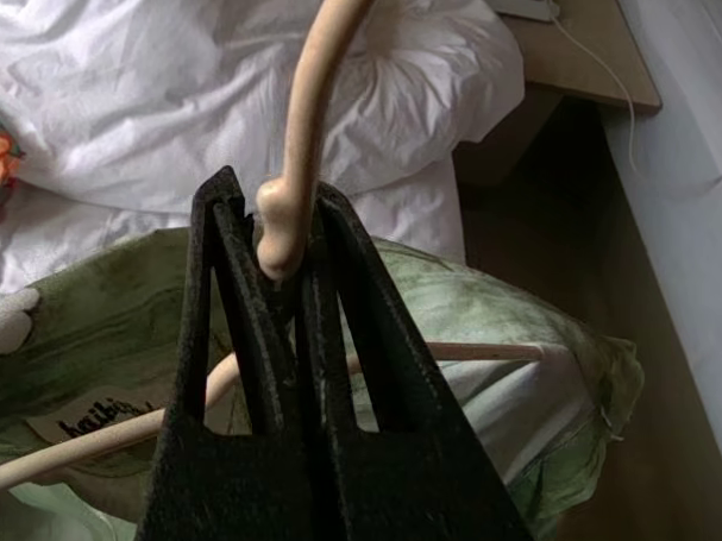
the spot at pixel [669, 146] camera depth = 1.59 meters.
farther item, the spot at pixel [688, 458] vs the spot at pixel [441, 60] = The spot at pixel [688, 458].
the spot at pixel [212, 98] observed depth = 0.90 meters.
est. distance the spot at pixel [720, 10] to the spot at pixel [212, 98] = 1.31 meters.
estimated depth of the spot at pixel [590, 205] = 2.02 meters.
